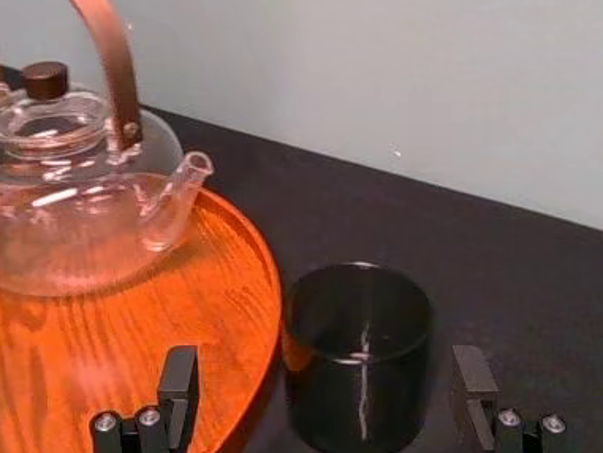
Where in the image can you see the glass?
(358, 346)

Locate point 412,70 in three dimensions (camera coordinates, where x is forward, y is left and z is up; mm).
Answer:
(460, -83, 117)

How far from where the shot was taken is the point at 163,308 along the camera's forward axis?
1.202ft

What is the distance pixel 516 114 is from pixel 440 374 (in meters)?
0.205

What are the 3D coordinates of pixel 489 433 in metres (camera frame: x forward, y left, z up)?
(0.156, -0.046, -0.050)

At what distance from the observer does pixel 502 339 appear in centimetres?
34.1

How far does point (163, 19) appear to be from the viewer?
1.911 feet

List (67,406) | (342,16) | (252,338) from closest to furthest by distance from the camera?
1. (67,406)
2. (252,338)
3. (342,16)

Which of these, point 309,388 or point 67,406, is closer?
point 309,388

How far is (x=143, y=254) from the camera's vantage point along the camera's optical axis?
14.32 inches

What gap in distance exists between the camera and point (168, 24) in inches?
22.86

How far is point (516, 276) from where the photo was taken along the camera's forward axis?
15.28 inches

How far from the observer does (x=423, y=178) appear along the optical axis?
0.501 meters

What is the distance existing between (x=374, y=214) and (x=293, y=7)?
183mm

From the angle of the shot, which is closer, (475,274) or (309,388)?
(309,388)

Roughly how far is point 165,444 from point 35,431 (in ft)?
0.573

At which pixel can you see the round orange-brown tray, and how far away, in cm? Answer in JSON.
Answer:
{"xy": [111, 328], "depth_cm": 35.2}

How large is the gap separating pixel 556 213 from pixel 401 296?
20.7 centimetres

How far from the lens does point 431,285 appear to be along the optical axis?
0.382 metres
